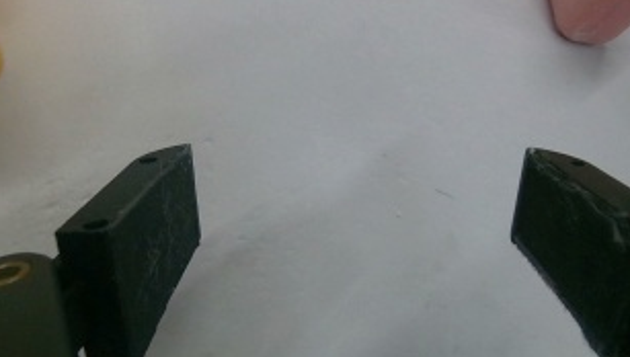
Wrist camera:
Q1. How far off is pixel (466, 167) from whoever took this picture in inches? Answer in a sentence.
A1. The distance from the camera to pixel (466, 167) is 6.0 inches.

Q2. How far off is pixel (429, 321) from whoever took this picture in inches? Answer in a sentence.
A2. The distance from the camera to pixel (429, 321) is 4.9 inches.

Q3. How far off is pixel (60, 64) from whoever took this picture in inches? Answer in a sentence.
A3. The distance from the camera to pixel (60, 64) is 5.5 inches.

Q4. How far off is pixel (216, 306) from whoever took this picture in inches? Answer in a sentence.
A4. The distance from the camera to pixel (216, 306) is 4.6 inches.

